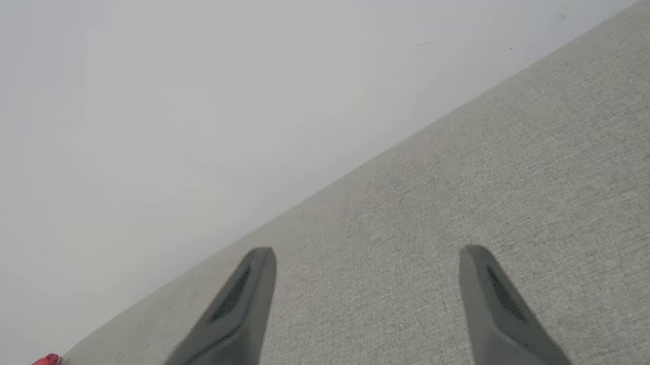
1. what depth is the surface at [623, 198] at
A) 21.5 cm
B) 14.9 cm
A
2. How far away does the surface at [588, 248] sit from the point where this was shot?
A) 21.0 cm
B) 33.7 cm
A
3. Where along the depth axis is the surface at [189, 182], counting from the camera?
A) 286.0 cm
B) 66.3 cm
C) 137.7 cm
B
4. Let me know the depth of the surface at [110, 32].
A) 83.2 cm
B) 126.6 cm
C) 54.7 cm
C
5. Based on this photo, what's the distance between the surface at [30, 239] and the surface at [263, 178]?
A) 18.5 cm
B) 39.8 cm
B
